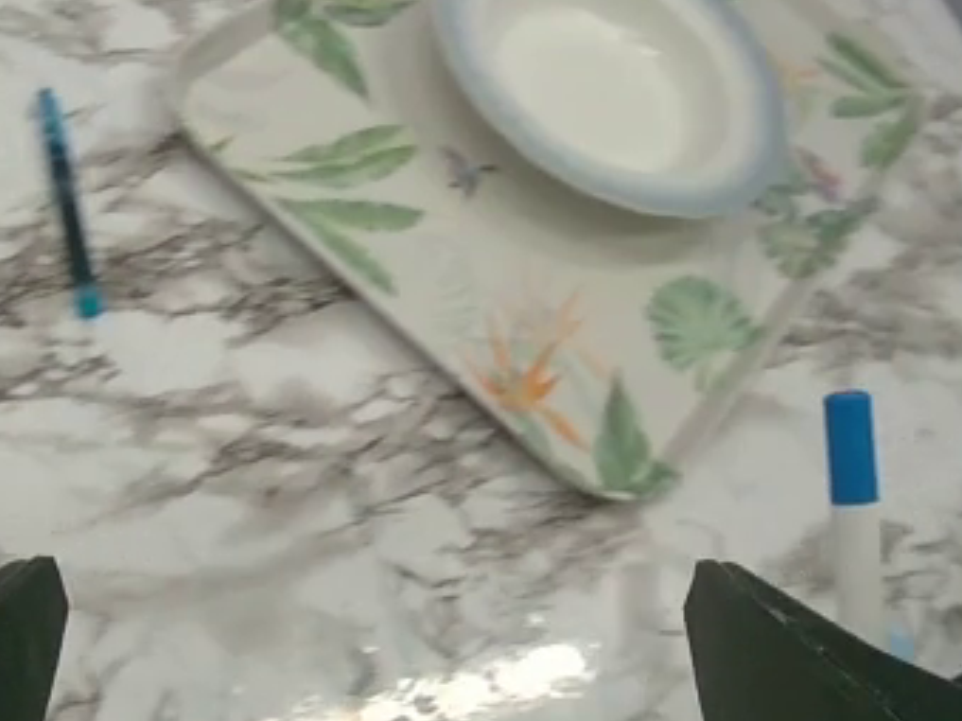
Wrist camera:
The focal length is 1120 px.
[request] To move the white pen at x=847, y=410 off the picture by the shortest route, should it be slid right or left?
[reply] right
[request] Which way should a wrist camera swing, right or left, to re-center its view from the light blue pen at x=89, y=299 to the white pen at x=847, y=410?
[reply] right
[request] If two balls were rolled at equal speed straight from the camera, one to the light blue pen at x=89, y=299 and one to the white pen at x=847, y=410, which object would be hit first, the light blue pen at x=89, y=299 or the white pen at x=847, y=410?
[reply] the white pen
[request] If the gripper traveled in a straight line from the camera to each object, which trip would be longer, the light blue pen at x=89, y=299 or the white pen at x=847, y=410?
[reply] the light blue pen
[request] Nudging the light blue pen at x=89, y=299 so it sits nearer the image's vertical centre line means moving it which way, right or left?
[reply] right
